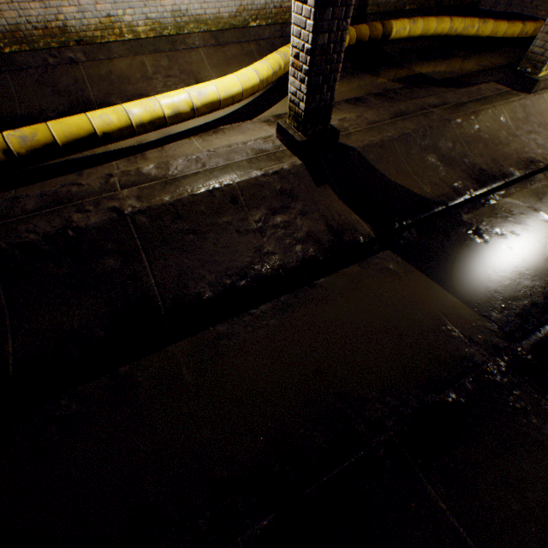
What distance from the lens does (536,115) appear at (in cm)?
499

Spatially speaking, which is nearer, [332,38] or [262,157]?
[332,38]

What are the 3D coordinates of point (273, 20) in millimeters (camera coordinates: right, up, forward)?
(-10, 6214, 6707)

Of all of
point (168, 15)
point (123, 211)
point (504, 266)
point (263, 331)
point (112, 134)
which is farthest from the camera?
point (168, 15)

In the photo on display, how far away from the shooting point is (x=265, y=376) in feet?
7.96

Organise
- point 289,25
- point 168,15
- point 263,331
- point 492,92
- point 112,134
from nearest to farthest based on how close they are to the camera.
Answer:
point 263,331
point 112,134
point 492,92
point 168,15
point 289,25

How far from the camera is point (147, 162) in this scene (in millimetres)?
3988

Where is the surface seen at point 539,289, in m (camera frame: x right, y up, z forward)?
(2.95, -0.18, 3.05)

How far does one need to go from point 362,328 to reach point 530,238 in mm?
2746

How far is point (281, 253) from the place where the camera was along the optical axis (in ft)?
10.2

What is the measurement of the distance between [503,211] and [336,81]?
9.51ft

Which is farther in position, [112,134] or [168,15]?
[168,15]

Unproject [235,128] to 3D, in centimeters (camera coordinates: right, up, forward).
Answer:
(-68, 253, 478)

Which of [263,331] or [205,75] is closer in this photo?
[263,331]

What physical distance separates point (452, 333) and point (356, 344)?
99 cm

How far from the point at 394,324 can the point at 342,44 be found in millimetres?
2999

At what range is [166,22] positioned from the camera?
5.84m

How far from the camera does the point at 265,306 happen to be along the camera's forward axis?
9.35ft

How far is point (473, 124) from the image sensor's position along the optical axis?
4.54m

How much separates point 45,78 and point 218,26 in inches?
150

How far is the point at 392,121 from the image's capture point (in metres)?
4.35

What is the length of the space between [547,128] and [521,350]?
16.1 feet

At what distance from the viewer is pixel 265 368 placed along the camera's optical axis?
97.0 inches
